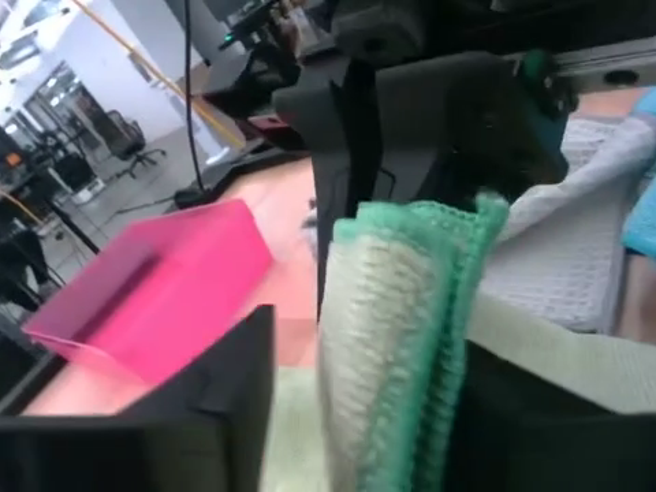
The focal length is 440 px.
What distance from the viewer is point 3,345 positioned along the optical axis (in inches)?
79.72

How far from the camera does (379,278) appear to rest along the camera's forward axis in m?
0.071

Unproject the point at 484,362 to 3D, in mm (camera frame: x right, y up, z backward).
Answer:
(26, -19, -76)

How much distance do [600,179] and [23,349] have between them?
8.355ft

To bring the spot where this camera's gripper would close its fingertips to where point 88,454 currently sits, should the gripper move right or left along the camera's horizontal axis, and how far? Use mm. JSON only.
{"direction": "left", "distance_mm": 21}

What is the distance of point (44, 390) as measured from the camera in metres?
0.469

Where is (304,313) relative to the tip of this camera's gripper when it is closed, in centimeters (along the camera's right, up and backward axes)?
(-2.0, -3.3, -23.4)

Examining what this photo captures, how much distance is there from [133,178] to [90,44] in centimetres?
144.3

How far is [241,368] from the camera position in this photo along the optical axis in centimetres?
7.1

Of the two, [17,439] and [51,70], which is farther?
[51,70]

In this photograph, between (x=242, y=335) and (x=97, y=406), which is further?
(x=97, y=406)

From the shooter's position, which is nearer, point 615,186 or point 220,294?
point 615,186

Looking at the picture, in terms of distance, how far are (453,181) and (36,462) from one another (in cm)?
11.5

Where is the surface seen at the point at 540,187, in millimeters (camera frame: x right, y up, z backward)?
(127, 35, -277)

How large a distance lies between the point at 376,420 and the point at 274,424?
208 mm

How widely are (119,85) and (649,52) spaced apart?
5411 millimetres

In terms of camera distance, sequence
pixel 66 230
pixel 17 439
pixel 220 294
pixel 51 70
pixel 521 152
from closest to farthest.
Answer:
pixel 17 439 < pixel 521 152 < pixel 220 294 < pixel 66 230 < pixel 51 70

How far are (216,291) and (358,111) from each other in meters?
0.278

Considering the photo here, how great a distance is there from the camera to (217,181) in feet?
2.276

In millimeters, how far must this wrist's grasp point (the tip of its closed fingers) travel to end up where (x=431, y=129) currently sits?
55

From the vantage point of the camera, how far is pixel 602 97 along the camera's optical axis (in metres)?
0.377

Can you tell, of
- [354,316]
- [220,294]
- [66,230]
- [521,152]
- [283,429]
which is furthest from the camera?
[66,230]

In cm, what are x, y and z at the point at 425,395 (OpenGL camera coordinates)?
(1.6, -2.4, -7.2)

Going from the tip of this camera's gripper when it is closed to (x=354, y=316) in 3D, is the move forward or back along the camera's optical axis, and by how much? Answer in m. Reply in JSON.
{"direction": "back", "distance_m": 0.037}

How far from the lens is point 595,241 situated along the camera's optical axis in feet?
0.831

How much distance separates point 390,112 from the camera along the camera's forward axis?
117 millimetres

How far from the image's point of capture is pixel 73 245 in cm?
340.9
